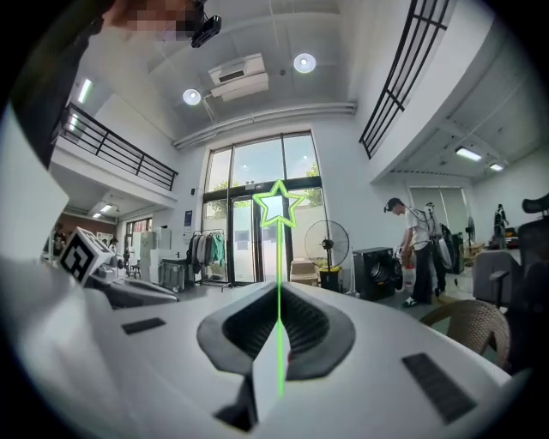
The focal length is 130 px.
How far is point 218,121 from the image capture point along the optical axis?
12.578 ft

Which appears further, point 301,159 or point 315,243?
point 301,159

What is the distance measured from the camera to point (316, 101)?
133.07 inches

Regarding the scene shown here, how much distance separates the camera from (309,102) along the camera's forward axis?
341.7 centimetres

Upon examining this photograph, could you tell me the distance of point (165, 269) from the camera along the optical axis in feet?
8.799

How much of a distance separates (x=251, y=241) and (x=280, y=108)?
395.3 centimetres

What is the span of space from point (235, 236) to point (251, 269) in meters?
0.996

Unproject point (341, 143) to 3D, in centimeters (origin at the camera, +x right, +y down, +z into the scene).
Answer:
(174.4, -210.0, 315.2)

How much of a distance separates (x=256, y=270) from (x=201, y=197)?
278.2 cm

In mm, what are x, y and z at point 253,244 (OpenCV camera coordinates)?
(-680, 693, 3264)

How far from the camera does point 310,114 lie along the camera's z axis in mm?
3350

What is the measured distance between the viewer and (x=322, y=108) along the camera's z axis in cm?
310.8

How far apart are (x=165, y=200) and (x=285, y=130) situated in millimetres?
4392

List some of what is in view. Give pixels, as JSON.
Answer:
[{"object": "stick", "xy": [279, 282]}]

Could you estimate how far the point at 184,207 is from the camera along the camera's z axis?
3.513 m

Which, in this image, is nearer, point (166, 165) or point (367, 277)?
point (367, 277)

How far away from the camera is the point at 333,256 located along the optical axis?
7.159 ft

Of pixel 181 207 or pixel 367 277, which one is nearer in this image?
pixel 367 277
